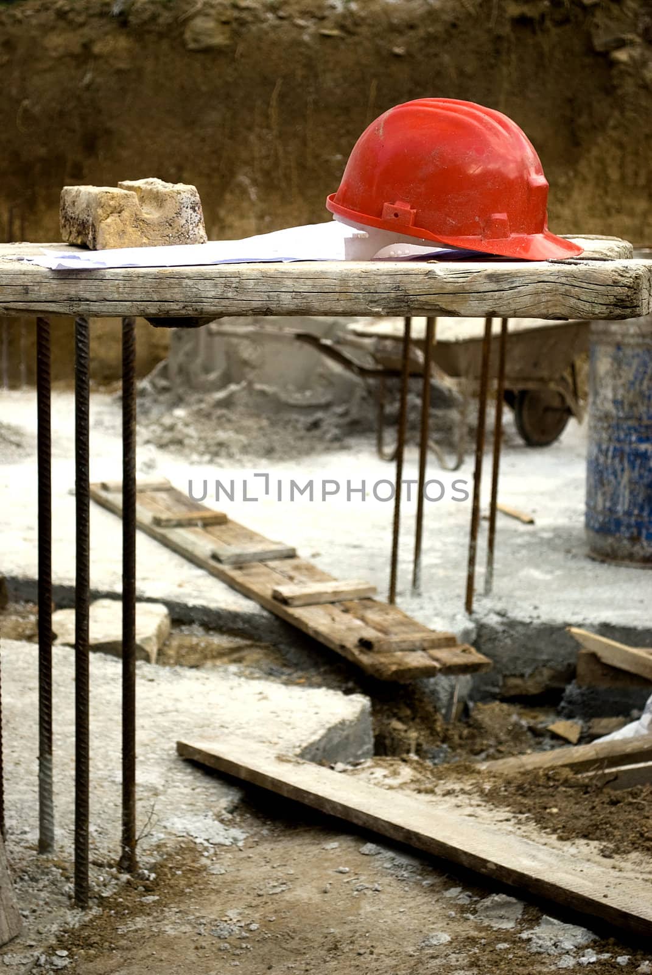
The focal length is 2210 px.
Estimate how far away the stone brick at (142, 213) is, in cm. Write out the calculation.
Edge pixels: (59, 218), (202, 209)
Real size ≈ 29.3 cm
Apparent size = √((202 - 59)² + (218 - 209)²) = 143 px
Distance = focal length · real size / apparent size = 2210 · 29.3 / 143 = 452.8 cm
